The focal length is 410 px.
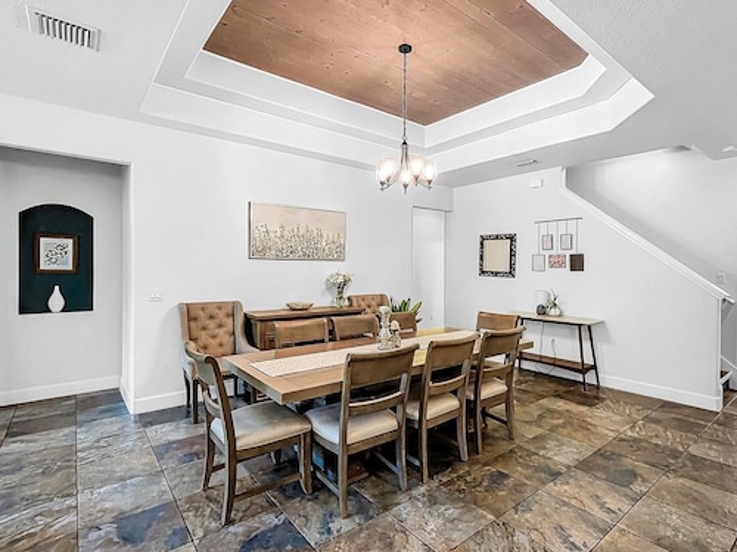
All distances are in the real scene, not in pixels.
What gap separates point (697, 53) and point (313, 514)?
3.62 metres

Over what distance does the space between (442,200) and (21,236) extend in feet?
17.1

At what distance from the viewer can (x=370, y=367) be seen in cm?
233

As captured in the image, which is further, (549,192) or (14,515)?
(549,192)

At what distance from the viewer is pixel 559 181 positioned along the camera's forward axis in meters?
5.17

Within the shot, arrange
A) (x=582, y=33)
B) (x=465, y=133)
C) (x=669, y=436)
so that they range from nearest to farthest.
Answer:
(x=582, y=33) < (x=669, y=436) < (x=465, y=133)

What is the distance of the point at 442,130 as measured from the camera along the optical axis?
522 cm

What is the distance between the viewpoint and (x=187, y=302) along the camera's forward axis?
4.43 meters

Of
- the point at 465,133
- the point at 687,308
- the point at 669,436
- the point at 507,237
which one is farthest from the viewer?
the point at 507,237

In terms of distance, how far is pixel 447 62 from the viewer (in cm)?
361

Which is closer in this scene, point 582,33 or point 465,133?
point 582,33

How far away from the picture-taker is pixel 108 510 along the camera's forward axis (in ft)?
8.51

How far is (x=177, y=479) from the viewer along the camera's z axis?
2913mm

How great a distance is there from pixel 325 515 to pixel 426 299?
5125 mm

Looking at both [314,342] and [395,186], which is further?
[395,186]

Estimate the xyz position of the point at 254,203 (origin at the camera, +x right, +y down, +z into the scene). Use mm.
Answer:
(-1272, -830, 4791)

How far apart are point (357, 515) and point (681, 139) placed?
4.51 metres

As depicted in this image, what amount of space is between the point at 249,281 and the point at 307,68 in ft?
7.71

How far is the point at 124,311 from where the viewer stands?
184 inches

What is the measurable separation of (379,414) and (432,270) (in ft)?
16.2

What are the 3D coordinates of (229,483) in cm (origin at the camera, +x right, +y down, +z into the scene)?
(-74, 113, 235)

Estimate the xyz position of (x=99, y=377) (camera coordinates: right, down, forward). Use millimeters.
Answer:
(-2946, 1119, 4877)

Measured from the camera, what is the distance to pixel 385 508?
245cm
